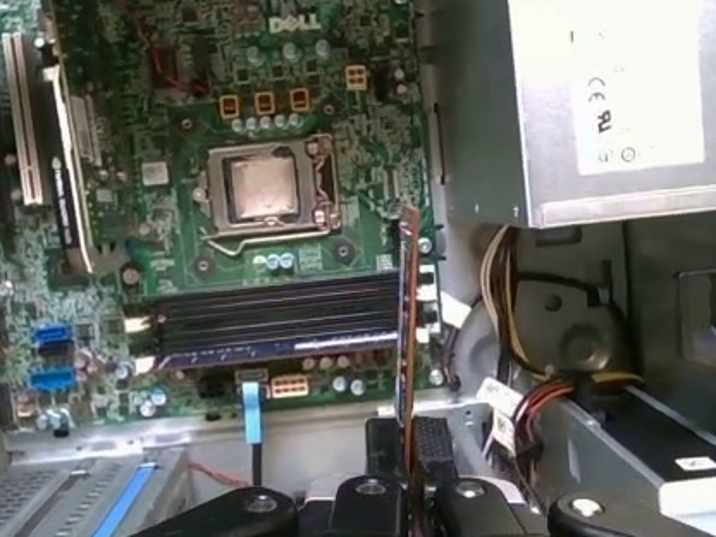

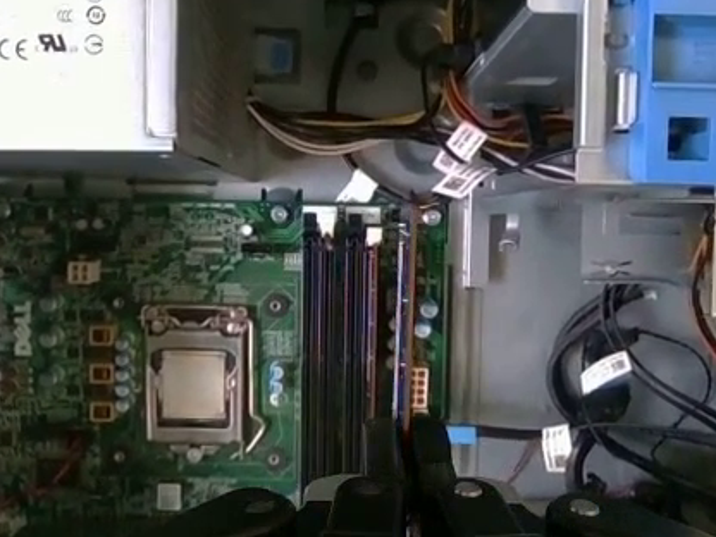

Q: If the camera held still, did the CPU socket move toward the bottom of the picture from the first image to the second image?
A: Yes
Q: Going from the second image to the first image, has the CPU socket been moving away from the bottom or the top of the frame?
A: The bottom
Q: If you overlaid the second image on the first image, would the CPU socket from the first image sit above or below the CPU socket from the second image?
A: Above
